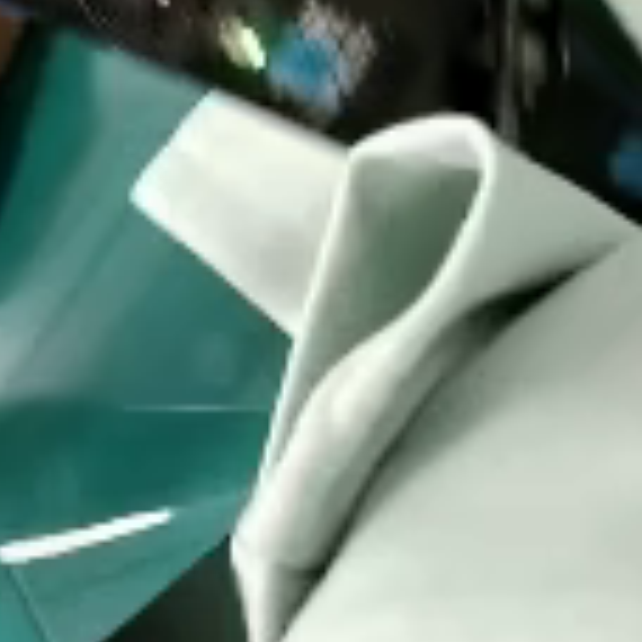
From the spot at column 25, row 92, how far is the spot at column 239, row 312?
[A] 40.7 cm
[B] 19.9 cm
B
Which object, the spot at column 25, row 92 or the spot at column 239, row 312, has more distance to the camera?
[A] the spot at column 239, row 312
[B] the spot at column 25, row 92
B
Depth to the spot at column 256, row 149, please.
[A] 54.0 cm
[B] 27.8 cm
A
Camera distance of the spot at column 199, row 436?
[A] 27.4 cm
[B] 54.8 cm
B
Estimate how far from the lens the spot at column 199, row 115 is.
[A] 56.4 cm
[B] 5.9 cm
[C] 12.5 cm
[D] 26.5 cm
A
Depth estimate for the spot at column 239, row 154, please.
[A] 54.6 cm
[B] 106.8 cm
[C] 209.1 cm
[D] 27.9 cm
A
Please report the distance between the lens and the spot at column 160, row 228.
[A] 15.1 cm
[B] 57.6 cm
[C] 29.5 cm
B
